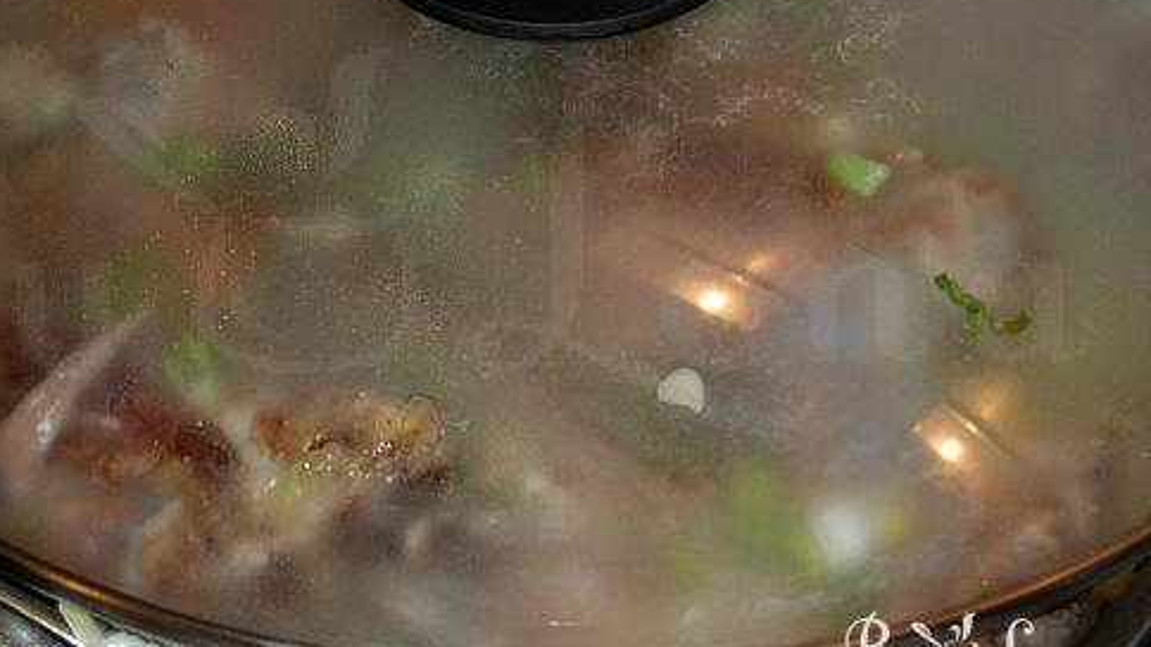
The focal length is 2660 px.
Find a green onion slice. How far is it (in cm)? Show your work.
Pixel: (980, 310)
Edges: (933, 281), (1021, 334)
Size in the image = √((1021 - 933)² + (334 - 281)²) = 103 px
Real size ≈ 1.7 cm
Distance from the camera = focal length × real size / size in the image = 2660 × 1.7 / 103 = 43.9 cm
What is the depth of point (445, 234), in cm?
45.2
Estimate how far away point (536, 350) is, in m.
0.44
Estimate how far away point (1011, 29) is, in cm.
48.0
